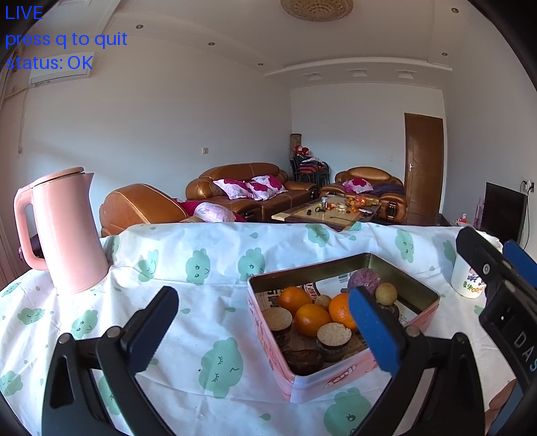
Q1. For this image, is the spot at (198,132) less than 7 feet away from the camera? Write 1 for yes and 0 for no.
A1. 0

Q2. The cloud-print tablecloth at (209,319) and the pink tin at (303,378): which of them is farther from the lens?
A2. The cloud-print tablecloth.

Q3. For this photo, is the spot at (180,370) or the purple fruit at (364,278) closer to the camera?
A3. The spot at (180,370).

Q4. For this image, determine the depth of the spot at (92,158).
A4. 5.0 feet.

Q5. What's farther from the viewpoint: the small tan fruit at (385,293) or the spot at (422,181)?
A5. The spot at (422,181).

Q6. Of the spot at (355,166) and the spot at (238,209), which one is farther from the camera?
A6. The spot at (355,166).

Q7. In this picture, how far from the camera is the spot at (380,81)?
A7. 9.4 feet.

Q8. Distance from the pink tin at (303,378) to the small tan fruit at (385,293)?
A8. 0.5 feet.

